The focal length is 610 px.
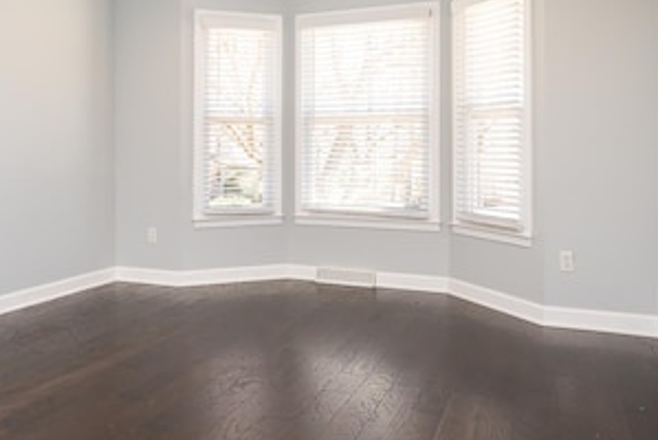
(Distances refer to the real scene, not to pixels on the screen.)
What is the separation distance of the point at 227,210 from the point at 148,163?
30.2 inches

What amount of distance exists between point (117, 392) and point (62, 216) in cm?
217

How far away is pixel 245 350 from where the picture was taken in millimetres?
3422

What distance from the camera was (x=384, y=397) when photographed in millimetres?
2856

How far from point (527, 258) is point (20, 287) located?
3.45 m

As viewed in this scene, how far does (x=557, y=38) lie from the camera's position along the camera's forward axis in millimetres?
3923

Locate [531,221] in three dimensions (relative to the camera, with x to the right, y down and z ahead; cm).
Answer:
(127, -1, 413)

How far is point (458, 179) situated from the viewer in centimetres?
473

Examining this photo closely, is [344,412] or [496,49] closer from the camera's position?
[344,412]

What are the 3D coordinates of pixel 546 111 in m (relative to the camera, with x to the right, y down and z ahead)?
(1.35, -0.70, 4.00)

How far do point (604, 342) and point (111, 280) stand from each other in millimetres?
3616

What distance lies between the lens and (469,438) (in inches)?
97.5

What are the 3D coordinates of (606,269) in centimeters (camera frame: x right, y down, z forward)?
(165, 28, 397)

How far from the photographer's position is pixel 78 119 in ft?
15.1

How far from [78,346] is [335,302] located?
186 cm

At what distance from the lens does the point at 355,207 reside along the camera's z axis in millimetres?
5140

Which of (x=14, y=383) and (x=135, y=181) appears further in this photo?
(x=135, y=181)

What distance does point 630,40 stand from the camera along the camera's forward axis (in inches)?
149

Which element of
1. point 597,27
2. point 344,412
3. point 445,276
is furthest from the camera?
point 445,276

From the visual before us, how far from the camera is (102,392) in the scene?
2771mm

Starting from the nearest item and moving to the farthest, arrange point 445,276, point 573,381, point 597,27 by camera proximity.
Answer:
point 573,381
point 597,27
point 445,276

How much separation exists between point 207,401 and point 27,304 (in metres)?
2.17

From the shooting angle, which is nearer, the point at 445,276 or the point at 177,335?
the point at 177,335
